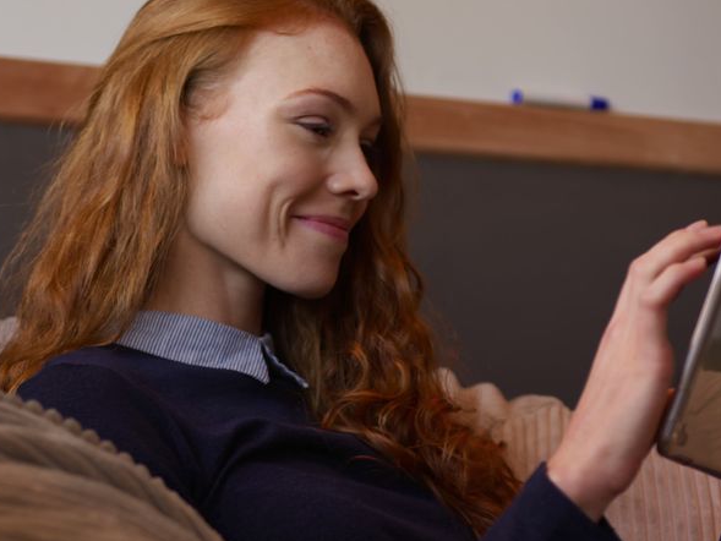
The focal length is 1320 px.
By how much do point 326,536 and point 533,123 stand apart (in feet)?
3.31

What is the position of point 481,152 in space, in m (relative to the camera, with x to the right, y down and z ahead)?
(0.17, -0.16, 1.81)

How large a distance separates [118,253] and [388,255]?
0.30 meters

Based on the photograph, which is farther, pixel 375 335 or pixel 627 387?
pixel 375 335

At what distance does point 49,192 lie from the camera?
134 cm

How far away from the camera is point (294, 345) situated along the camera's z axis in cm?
130

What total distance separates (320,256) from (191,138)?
6.2 inches

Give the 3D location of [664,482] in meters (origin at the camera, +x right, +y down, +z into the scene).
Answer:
(0.30, 0.21, 1.32)

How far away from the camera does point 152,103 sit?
1201mm

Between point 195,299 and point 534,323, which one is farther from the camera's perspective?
point 534,323

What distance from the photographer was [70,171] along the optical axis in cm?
126

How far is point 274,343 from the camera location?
1.31 metres

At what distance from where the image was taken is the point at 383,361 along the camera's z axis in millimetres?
1300

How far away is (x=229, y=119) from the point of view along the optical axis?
3.85ft

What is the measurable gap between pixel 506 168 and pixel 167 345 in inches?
31.9

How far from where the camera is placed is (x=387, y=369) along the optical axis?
1.29 meters

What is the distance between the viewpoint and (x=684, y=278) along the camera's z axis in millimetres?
779

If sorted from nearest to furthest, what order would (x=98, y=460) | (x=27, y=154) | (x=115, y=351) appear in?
1. (x=98, y=460)
2. (x=115, y=351)
3. (x=27, y=154)

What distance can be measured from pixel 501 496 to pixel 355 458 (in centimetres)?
18

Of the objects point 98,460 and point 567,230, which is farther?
point 567,230

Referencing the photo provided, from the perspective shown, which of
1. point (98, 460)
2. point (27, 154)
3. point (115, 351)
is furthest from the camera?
point (27, 154)

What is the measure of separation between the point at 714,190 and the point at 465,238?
1.30 ft

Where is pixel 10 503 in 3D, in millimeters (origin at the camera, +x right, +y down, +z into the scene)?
(-156, 104, 595)
